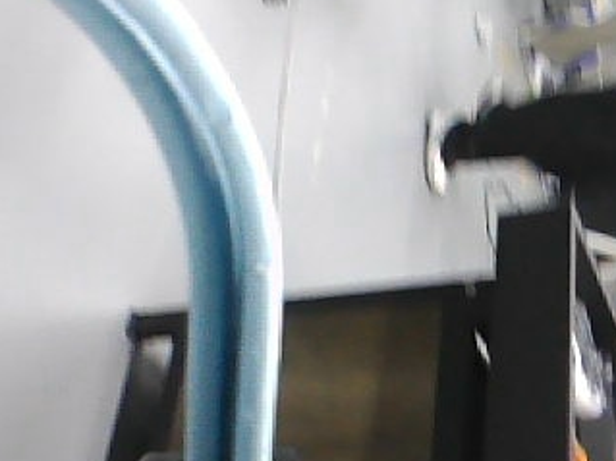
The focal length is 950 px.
> How far off is the surface at x=103, y=321 from the spot at x=224, y=301?
152.4cm
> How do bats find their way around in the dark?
Many bats use echolocation, making calls and listening for the echoes.
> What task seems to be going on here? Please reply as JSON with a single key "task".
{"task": "unclear; the view is blurry and no object is plainly being handled"}
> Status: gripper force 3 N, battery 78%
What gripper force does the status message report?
3 N
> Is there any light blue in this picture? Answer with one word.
Yes
> Check whether the distance from the camera to the spot at x=224, y=301 is below 4cm. Write 1 for yes and 0 for no.
0
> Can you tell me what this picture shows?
A blurry, sideways-looking view of a pale floor with a curved light-blue object up close, black furniture-like frames, and a person's dark-clothed leg and pale shoe.
